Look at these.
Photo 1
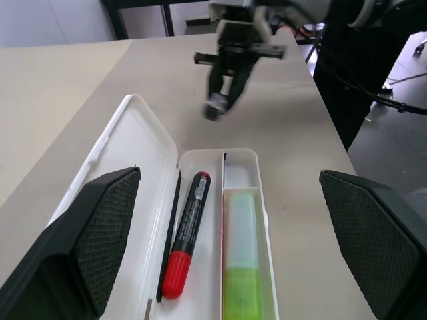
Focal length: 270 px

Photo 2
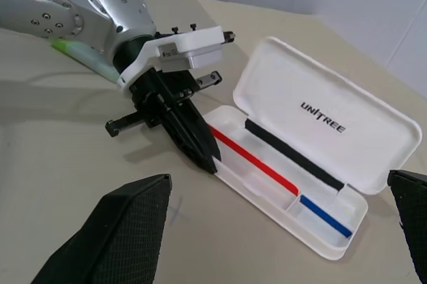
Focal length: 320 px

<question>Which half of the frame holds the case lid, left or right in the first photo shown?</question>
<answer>left</answer>
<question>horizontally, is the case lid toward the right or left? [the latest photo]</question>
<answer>right</answer>
